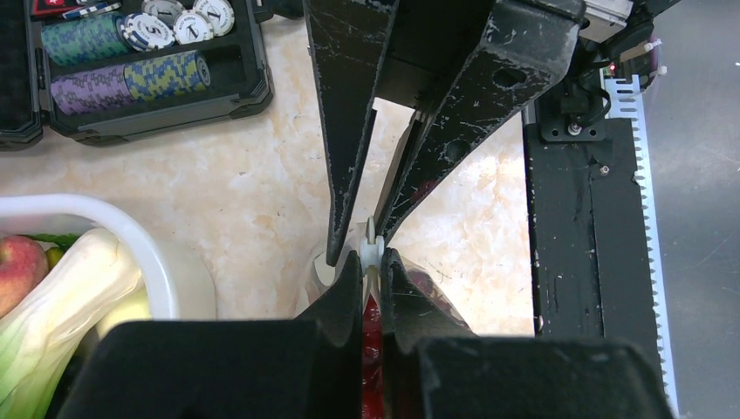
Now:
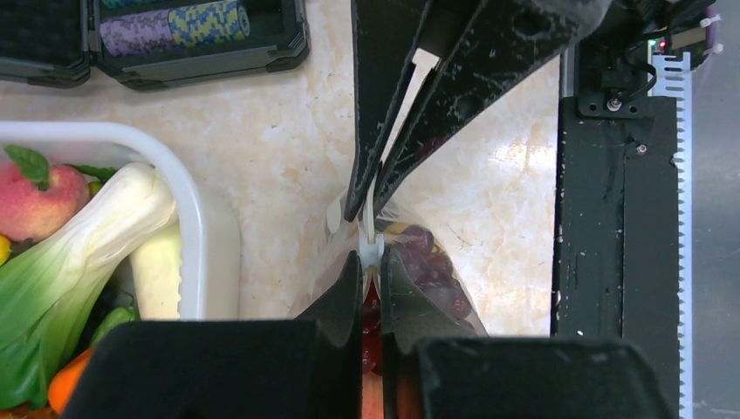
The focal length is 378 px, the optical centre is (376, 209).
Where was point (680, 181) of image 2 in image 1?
[643, 197]
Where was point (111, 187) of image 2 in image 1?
[70, 258]
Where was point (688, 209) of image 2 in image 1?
[653, 224]
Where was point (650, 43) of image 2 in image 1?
[601, 69]
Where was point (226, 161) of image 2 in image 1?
[195, 212]
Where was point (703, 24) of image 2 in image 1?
[647, 48]
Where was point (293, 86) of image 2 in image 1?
[259, 131]
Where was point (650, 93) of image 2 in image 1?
[607, 116]
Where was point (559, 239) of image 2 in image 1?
[536, 264]
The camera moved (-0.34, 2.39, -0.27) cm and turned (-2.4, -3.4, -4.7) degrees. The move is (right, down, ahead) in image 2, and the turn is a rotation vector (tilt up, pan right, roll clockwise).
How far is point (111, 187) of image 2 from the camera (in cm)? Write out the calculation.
Same point in image 1: (70, 258)
Lens distortion: small
With the camera's turn undone = (70, 258) rotated by (2.4, 3.4, 4.7) degrees = (104, 217)
Shift in y = 217 - 187 = 30 px
Pixels from centre = 217 - 209 = 8 px
Depth = (focal length * move down - pixels from centre * move ahead) / shift = (378 * 2.39 - 8 * (-0.27)) / 30 = (903.42 - (-2.16)) / 30 = 905.58 / 30 = 30.2 cm
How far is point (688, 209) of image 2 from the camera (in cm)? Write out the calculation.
Same point in image 1: (653, 224)
Lens distortion: small
With the camera's turn undone = (653, 224) rotated by (2.4, 3.4, 4.7) degrees = (687, 233)
Shift in y = 233 - 209 = 24 px
Pixels from centre = 233 - 209 = 24 px
Depth = (focal length * move down - pixels from centre * move ahead) / shift = (378 * 2.39 - 24 * (-0.27)) / 24 = (903.42 - (-6.48)) / 24 = 909.9 / 24 = 37.9 cm
